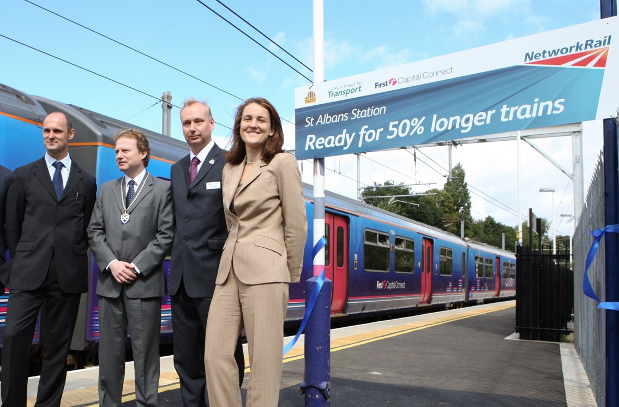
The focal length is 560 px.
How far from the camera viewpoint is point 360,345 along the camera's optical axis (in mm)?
8211

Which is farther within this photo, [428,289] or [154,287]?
[428,289]

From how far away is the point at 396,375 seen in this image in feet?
19.7

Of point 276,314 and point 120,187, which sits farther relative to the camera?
point 120,187

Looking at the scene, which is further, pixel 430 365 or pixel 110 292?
pixel 430 365

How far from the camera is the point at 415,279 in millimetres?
15680

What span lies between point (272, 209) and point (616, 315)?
2.18 metres

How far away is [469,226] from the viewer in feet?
243

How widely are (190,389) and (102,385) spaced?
1.93 ft

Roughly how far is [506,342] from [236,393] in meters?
7.39

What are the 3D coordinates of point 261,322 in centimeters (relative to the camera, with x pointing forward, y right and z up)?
(308, -26, -66)

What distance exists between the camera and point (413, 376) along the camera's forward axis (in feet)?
19.6

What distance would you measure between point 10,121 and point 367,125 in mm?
3314

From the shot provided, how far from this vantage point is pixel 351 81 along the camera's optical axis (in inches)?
185

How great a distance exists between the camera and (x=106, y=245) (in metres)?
3.58

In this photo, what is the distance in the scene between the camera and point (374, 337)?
936 cm

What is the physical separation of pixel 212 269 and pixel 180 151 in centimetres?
421

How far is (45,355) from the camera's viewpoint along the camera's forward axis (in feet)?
11.9

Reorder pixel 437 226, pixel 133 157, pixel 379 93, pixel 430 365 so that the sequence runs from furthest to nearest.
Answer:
pixel 437 226
pixel 430 365
pixel 379 93
pixel 133 157

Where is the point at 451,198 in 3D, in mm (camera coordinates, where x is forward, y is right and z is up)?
(63875, 16249, 529)

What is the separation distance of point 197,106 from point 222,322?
4.63 feet

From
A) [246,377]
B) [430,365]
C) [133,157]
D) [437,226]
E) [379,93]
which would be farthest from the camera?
[437,226]

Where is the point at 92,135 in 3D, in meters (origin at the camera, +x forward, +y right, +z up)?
(5.90, -2.28, 0.72)
